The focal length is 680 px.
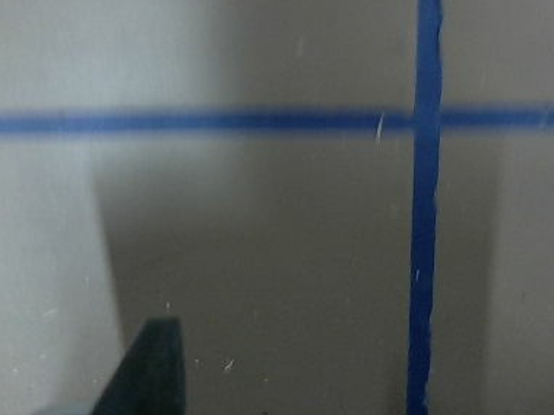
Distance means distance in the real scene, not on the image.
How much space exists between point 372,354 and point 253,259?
68 mm

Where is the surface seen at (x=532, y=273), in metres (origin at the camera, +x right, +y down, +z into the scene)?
(0.106, 0.028, 0.278)

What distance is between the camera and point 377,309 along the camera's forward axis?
292mm

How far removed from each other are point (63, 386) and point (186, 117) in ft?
0.465

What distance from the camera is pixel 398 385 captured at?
30.6 cm

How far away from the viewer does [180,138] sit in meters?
0.270

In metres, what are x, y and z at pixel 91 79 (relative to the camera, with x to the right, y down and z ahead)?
(-0.070, -0.049, 0.265)

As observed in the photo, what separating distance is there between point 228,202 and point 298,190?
2.9cm

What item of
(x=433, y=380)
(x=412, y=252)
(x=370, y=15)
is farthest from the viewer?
(x=433, y=380)

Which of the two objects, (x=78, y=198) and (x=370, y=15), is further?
(x=78, y=198)

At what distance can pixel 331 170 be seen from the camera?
26.9 cm

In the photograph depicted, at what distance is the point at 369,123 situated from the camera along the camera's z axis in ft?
0.853

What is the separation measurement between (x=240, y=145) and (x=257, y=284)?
0.062 m

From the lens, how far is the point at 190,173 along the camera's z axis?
0.905 ft

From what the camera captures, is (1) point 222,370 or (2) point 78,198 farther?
(1) point 222,370

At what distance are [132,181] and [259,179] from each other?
51 millimetres

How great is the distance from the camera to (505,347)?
293 millimetres

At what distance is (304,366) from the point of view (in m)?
0.307

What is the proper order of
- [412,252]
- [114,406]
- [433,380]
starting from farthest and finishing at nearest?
[433,380]
[412,252]
[114,406]

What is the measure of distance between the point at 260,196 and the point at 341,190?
3.2cm

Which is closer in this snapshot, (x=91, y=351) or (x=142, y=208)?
(x=142, y=208)

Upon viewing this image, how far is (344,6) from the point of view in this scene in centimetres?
24.4

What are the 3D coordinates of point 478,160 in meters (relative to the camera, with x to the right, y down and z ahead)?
(0.079, -0.018, 0.261)
